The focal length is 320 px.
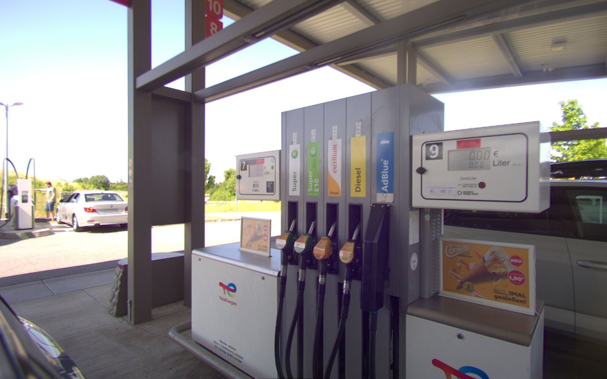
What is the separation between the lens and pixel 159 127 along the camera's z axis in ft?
12.6

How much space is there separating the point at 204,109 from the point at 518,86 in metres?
3.61

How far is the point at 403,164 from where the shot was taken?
147 centimetres

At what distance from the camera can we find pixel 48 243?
8991 millimetres

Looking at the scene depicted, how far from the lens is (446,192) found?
1.47 meters

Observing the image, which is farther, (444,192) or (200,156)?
(200,156)

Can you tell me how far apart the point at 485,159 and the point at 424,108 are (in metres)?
0.43

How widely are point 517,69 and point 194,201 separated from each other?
11.7 ft

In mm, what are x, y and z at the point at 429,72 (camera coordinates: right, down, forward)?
(633, -545, 1524)

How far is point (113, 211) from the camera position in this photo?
11.6m

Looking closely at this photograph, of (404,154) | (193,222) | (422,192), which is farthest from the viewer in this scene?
(193,222)

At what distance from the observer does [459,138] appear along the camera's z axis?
1.43m

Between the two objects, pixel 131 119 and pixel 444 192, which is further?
pixel 131 119

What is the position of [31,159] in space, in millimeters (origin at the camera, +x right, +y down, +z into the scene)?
(-9998, -1040, 11779)

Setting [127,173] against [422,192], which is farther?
[127,173]

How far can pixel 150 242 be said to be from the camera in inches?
369

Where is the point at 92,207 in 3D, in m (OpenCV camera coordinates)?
(-7.27, 0.64, 11.12)

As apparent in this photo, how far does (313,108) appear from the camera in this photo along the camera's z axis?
2.02 m

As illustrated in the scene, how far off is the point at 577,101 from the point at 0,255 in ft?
83.7

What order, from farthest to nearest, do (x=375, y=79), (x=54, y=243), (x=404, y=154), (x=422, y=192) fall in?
1. (x=54, y=243)
2. (x=375, y=79)
3. (x=404, y=154)
4. (x=422, y=192)

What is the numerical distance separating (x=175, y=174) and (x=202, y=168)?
0.34 metres

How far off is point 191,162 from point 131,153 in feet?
2.30

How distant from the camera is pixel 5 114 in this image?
1399cm
